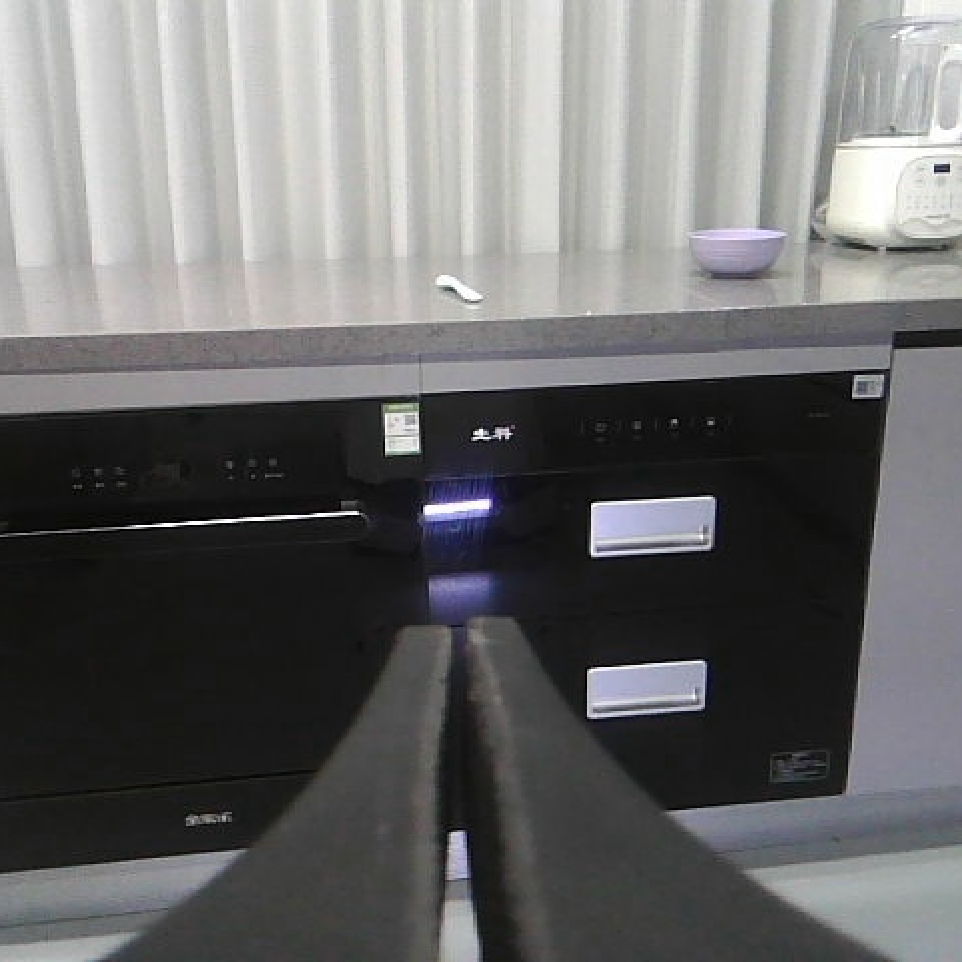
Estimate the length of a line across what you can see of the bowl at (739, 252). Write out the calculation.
Actual span: about 11.5 cm
Endpoints: (692, 252), (778, 252)
Span in pixels = 778 - 692 = 86 px
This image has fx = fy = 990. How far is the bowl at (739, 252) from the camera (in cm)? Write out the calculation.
Depth = focal length * actual span / span in pixels = 990 * 11.5 / 86 = 132.4 cm
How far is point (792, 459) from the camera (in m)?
1.269
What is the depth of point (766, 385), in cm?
123.4
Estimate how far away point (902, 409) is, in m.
1.260
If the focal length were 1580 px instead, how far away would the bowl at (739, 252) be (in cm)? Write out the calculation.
Depth = focal length * actual span / span in pixels = 1580 * 11.5 / 86 = 211.3 cm
